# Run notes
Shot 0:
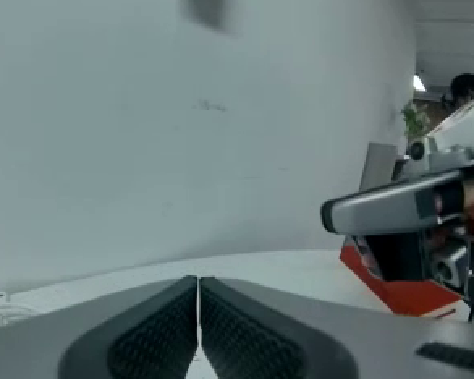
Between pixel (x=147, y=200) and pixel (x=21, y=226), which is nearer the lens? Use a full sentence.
Of pixel (x=21, y=226) and pixel (x=147, y=200), the shallower in depth is pixel (x=21, y=226).
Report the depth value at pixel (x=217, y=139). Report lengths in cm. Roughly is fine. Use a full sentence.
The camera is separated from pixel (x=217, y=139) by 48 cm.
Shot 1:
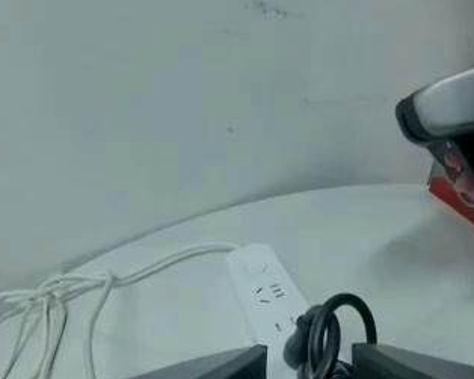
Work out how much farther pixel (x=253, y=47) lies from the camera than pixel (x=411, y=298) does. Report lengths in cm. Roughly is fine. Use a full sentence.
The camera's distance to pixel (x=253, y=47) is greater than its distance to pixel (x=411, y=298) by 17 cm.
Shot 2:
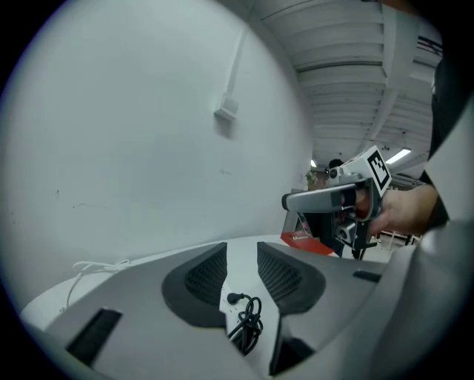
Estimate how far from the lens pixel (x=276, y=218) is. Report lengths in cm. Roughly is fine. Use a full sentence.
From the lens, pixel (x=276, y=218) is about 100 cm away.
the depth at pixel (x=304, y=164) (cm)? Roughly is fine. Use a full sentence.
Looking through the camera, pixel (x=304, y=164) is about 144 cm away.
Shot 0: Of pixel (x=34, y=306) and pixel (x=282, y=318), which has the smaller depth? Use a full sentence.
Between pixel (x=34, y=306) and pixel (x=282, y=318), the one that comes first in depth is pixel (x=282, y=318).
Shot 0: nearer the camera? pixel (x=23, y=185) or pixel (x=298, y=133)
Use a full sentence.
Of pixel (x=298, y=133) and pixel (x=23, y=185), the one nearer the lens is pixel (x=23, y=185).
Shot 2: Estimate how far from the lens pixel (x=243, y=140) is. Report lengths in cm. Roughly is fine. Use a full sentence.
Judging by eye, pixel (x=243, y=140) is 52 cm from the camera.
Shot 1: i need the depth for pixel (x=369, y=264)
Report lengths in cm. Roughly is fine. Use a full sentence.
The camera's distance to pixel (x=369, y=264) comes out to 23 cm.
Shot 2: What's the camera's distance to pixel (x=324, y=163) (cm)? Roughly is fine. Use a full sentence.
The distance between the lens and pixel (x=324, y=163) is 418 cm.
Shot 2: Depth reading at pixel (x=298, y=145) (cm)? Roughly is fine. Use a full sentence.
The camera's distance to pixel (x=298, y=145) comes out to 113 cm.
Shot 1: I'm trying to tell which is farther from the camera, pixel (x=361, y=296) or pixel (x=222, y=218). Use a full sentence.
When pixel (x=361, y=296) and pixel (x=222, y=218) are compared by camera distance, the farther is pixel (x=222, y=218).
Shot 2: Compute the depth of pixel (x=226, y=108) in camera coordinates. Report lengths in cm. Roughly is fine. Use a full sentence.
The camera's distance to pixel (x=226, y=108) comes out to 37 cm.
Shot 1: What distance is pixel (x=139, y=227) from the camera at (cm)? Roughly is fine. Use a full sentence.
The distance from the camera to pixel (x=139, y=227) is 35 cm.
